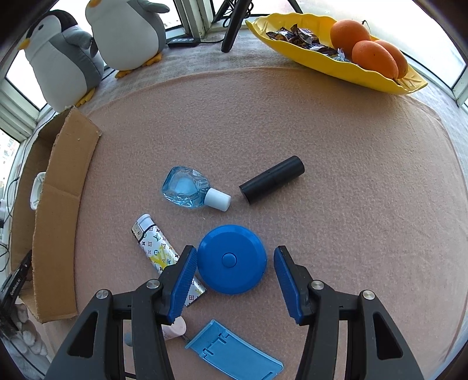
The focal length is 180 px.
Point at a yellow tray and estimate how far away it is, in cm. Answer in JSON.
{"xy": [348, 72], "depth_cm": 12.3}
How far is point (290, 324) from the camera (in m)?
0.113
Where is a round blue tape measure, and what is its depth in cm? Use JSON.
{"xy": [231, 252], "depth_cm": 11.8}
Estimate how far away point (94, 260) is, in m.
0.144
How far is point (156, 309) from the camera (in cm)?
6.3
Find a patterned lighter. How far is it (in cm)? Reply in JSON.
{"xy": [158, 250], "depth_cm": 13.0}
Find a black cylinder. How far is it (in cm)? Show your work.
Pixel: (286, 170)
Opposite edges: (267, 169), (278, 188)
Size in pixels = sqrt((278 - 267)^2 + (188 - 169)^2) = 22 px
True size ≈ 1.6 cm
Depth = focal length * true size / size in pixels = 180 * 1.6 / 22 = 13.1 cm
